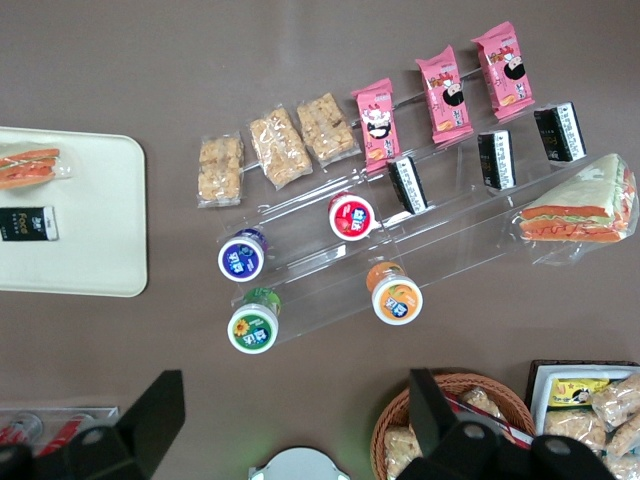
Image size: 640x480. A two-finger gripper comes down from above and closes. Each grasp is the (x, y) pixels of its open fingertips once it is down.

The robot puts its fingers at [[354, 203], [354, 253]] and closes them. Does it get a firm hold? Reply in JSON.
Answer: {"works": false, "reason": "finger_hits_object"}

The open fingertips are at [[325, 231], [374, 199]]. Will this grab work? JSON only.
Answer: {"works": true}

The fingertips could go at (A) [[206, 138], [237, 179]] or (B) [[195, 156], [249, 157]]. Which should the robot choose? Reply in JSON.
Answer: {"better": "B", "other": "finger_hits_object"}

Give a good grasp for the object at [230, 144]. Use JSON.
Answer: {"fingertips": [[195, 176], [249, 182]]}

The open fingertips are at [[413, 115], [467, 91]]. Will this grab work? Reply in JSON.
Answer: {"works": true}

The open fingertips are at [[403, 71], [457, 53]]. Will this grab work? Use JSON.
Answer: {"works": false, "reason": "off_balance"}

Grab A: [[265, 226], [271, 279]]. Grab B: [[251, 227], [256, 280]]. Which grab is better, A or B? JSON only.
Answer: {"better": "B", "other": "slips"}

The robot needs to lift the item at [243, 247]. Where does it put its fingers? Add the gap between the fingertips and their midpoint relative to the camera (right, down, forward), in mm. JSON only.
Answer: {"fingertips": [[220, 237], [268, 271]], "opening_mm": 76, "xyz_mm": [-104, 18, 504]}

